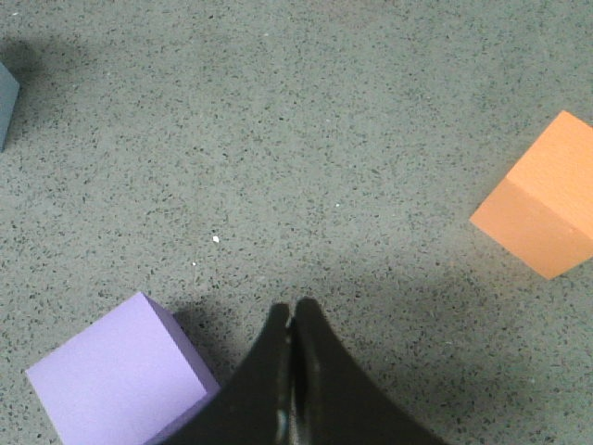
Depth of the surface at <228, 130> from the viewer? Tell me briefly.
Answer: The surface at <228, 130> sits about 331 mm away.
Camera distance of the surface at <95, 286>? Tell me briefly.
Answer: Somewhere near 286 mm.
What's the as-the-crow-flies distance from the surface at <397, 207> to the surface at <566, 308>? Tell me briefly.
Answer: Just about 117 mm.
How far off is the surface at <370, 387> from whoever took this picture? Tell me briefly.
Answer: Its depth is about 77 mm.
